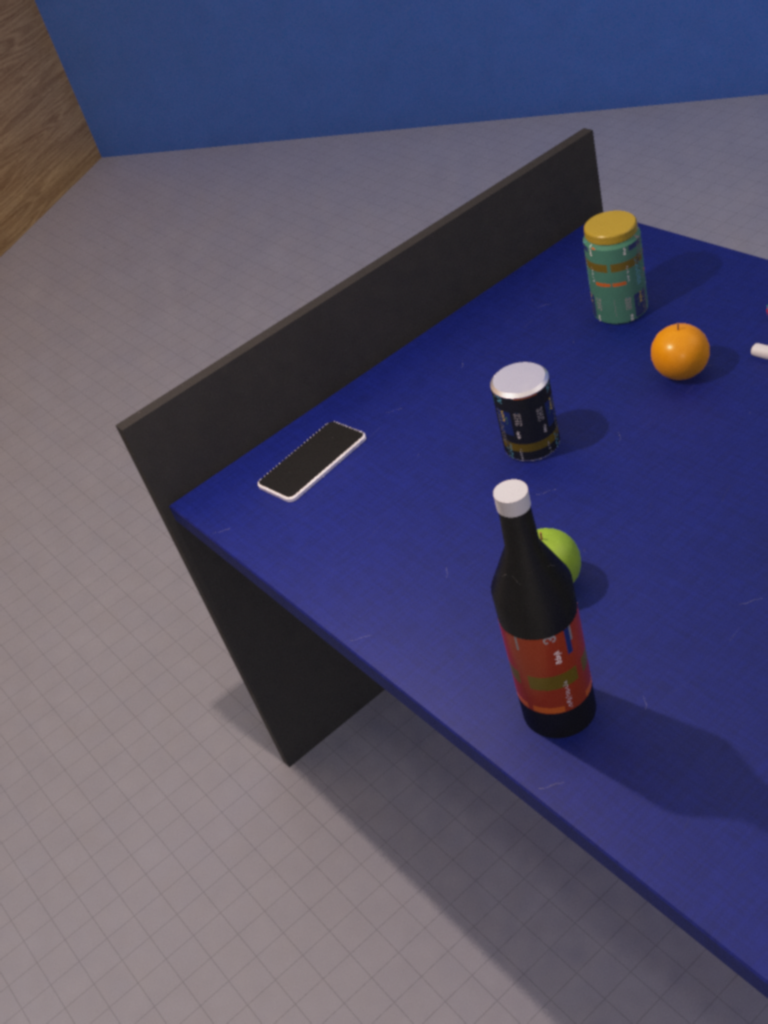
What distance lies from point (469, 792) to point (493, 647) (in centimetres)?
68.4

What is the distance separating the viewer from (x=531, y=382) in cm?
141.2

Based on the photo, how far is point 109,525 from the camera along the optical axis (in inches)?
104.07

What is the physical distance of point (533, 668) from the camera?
107.5 centimetres

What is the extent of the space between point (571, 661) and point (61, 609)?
1639mm

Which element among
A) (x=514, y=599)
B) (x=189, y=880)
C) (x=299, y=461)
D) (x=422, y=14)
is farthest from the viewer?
(x=422, y=14)

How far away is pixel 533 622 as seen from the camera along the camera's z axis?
103.0 centimetres

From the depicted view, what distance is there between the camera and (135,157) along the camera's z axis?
4353 mm

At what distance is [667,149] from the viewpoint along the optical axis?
11.006 ft

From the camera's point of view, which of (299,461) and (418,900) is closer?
(299,461)

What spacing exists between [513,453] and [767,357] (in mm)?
365

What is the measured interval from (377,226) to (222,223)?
1.931 feet

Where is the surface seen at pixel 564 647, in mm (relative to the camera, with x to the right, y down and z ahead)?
(169, 126, 1060)

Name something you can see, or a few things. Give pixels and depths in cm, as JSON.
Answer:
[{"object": "jar", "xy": [615, 267], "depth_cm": 158.5}, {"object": "can", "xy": [525, 411], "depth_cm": 141.5}]

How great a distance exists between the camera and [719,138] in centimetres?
332.7

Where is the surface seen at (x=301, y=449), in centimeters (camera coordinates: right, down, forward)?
(-11.6, -8.8, 160.0)

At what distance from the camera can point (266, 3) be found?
3780 millimetres

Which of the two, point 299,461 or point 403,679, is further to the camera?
point 299,461
